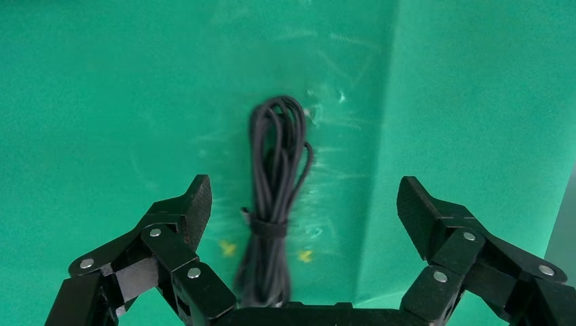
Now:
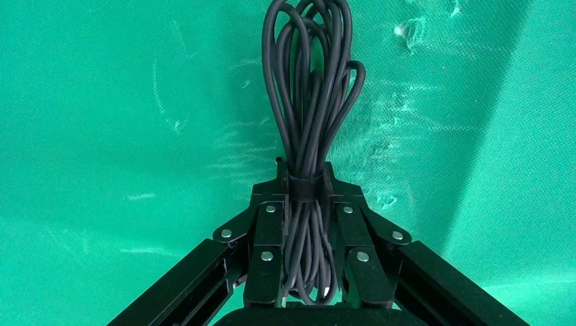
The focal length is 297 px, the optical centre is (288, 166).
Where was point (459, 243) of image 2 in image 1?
[370, 261]
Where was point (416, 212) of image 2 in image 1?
[337, 239]
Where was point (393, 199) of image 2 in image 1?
[319, 230]
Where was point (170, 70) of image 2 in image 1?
[145, 145]
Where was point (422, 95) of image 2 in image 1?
[328, 154]
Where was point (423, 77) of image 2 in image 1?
[327, 143]
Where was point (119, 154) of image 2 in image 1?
[105, 209]
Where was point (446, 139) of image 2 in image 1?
[349, 184]
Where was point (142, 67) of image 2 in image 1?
[124, 144]
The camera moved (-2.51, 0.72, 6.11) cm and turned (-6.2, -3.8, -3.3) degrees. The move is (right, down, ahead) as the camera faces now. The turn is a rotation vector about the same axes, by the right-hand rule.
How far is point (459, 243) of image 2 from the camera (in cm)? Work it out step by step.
Match in image 1: (370, 261)
Lens distortion: small
Without the rotation = (370, 261) rotated by (6.2, 3.8, 3.3) degrees = (384, 233)
Disparity in x = 384 − 459 = -75 px
Pixels from centre = 384 − 288 = 96 px
Depth = (focal length × move right − pixels from centre × move ahead) ÷ disparity = (297 × (-2.51) − 96 × 6.11) ÷ (-75) = (-745.47 − 586.56) ÷ (-75) = -1332.03 ÷ (-75) = 17.8 cm
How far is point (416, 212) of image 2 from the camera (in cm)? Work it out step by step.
Match in image 1: (337, 239)
Lens distortion: small
Without the rotation = (337, 239) rotated by (6.2, 3.8, 3.3) degrees = (353, 210)
Disparity in x = 353 − 416 = -63 px
Pixels from centre = 353 − 288 = 65 px
Depth = (focal length × move right − pixels from centre × move ahead) ÷ disparity = (297 × (-2.51) − 65 × 6.11) ÷ (-63) = (-745.47 − 397.15) ÷ (-63) = -1142.62 ÷ (-63) = 18.1 cm
